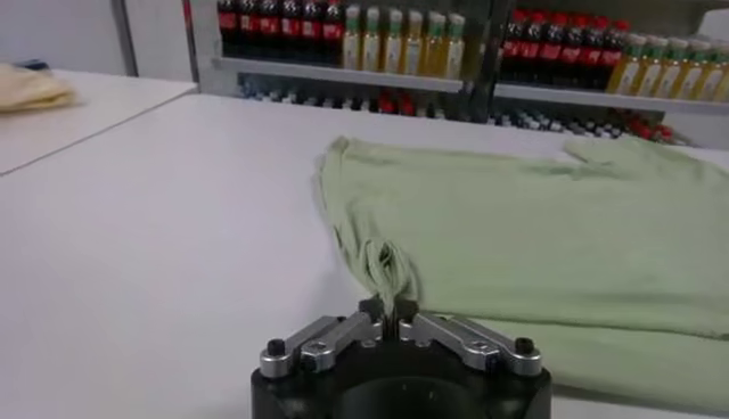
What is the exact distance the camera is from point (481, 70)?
122.7 cm

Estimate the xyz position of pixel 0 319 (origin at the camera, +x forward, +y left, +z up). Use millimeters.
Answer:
(195, 193, -56)

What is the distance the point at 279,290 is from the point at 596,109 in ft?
5.75

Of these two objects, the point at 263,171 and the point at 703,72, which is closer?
the point at 263,171

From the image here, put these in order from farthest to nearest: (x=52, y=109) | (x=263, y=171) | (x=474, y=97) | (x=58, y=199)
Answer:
(x=474, y=97)
(x=52, y=109)
(x=263, y=171)
(x=58, y=199)

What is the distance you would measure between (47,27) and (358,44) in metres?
1.71

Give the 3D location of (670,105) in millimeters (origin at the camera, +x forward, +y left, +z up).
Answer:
(1326, -1082, 386)

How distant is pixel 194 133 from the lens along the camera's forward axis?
45.7 centimetres

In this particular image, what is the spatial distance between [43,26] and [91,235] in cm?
235.5

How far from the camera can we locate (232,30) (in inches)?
51.25

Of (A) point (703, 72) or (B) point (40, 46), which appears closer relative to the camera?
(A) point (703, 72)

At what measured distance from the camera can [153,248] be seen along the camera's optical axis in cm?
25.7

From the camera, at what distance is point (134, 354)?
186 mm

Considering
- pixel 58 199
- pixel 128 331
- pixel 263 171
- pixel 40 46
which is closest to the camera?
pixel 128 331

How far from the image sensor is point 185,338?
19.7 centimetres

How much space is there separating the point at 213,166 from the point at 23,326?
8.58 inches

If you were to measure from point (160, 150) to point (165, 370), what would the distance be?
0.962 feet

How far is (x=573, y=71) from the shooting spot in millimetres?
1334

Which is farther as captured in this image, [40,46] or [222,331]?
[40,46]

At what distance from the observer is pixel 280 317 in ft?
0.72

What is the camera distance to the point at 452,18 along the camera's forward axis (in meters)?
1.30

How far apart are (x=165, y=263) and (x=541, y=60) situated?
143.6 cm

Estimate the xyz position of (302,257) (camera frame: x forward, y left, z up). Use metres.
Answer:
(0.269, 0.047, -0.032)
